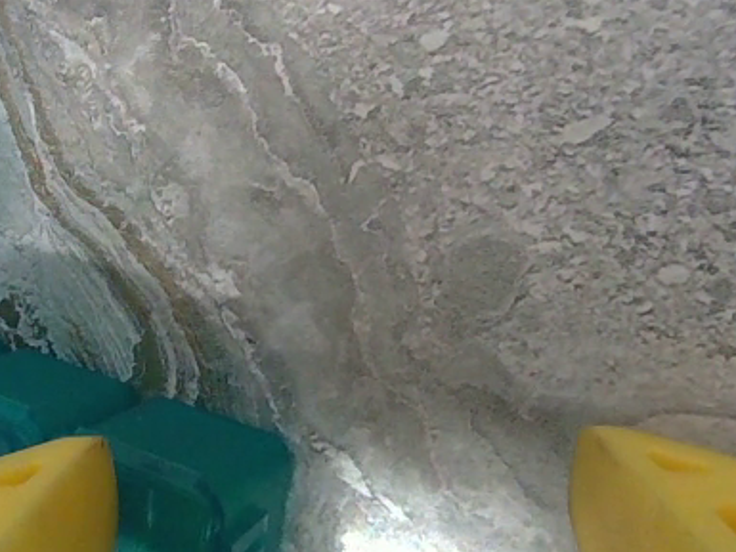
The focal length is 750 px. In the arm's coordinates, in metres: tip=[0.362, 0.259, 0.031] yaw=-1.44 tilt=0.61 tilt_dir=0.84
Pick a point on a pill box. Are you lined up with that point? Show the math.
Pill box: at (8, 434)
Going straight down, the gripper lands at: (383, 435)
Offset right in the picture ≈ -0.047 m
Offset up in the picture ≈ 0.001 m
Picture right, in the arm's axes = (cos(yaw), sin(yaw)) = (cos(-1.44), sin(-1.44)) = (0.130, -0.991)
Picture up, in the arm's axes = (-sin(yaw), cos(yaw)) = (0.991, 0.130)
Move = offset right × picture right + offset up × picture up = -0.047 × (0.130, -0.991) + 0.001 × (0.991, 0.130) = (-0.005, 0.047) m
Target = tip + move = (0.362, 0.259) + (-0.005, 0.047) = (0.357, 0.306) m
Length of the move = √((-0.005)² + 0.047²) = 0.047 m
Lined up (within 0.02 m)? 0.047 ≥ 0.02, so no
